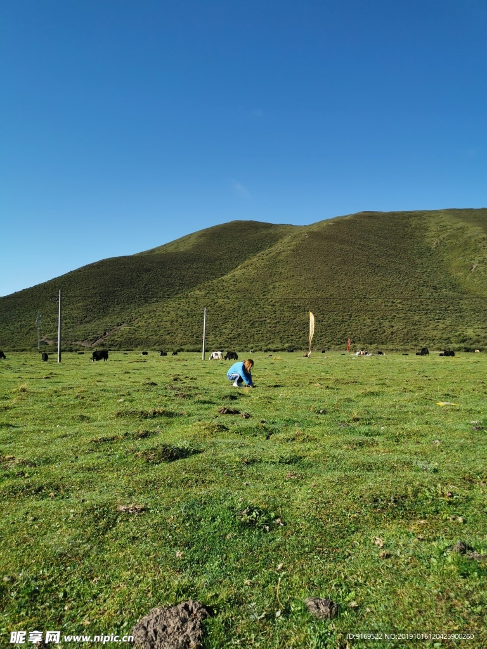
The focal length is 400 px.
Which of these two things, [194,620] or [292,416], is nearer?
[194,620]

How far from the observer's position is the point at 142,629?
3494 mm

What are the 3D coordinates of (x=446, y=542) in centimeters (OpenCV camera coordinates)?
(239, 257, 471)

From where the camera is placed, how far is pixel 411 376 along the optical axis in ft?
73.6

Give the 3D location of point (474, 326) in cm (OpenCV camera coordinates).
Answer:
(3726, 36, 6481)

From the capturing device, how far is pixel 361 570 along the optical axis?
168 inches

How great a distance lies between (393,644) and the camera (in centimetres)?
332

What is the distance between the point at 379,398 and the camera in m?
15.3

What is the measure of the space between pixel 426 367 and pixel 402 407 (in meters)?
16.8

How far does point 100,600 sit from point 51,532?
1597 millimetres

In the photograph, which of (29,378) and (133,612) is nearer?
(133,612)

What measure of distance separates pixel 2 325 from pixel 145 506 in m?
85.6

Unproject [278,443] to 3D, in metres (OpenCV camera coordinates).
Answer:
(0.77, 2.68, 8.98)

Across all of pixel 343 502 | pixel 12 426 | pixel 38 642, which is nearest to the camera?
pixel 38 642

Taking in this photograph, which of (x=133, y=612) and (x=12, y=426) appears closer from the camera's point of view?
(x=133, y=612)

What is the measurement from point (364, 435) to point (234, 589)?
654 centimetres

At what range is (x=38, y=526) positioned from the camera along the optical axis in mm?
5211

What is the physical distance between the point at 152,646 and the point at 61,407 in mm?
11545

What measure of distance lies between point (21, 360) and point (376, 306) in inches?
2337

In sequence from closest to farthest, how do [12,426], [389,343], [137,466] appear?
1. [137,466]
2. [12,426]
3. [389,343]

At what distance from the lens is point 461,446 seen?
8492 mm

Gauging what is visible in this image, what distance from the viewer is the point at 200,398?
1502 centimetres

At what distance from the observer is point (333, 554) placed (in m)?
4.58
